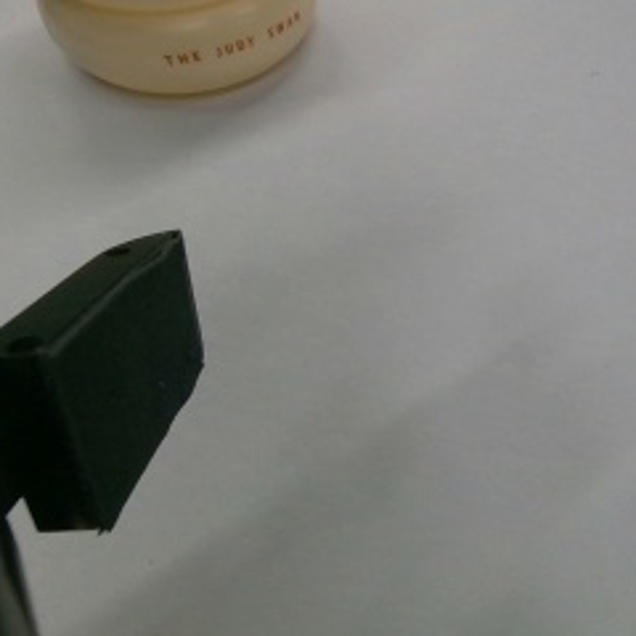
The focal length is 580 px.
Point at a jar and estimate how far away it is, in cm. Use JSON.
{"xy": [176, 41], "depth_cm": 18.8}
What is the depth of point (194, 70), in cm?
19.7
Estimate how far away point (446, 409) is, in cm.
15.1
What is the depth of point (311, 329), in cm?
16.2
